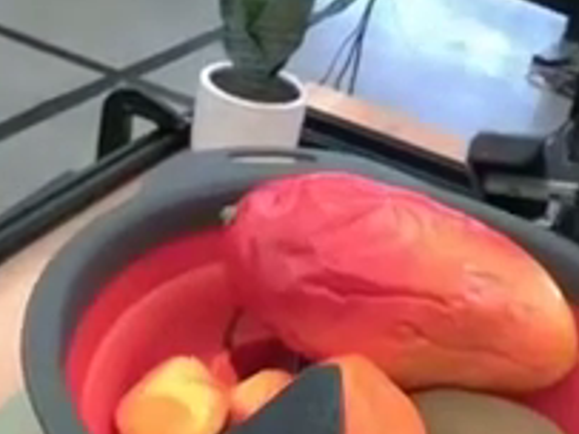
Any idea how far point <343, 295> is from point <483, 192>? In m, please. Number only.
0.204

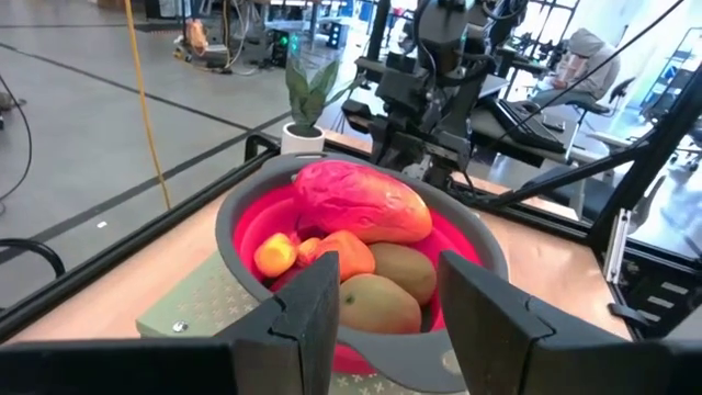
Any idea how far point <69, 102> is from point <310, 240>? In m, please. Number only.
3.476

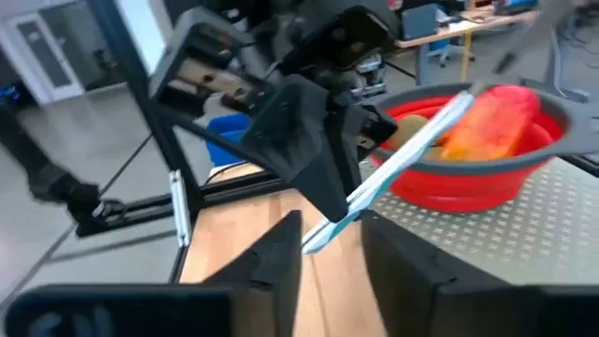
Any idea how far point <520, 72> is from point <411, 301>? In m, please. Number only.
3.789

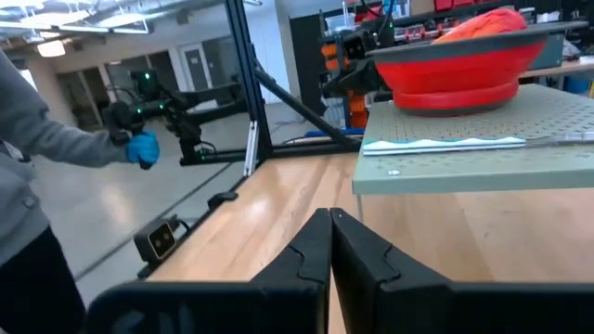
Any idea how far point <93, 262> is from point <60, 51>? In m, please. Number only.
3.747

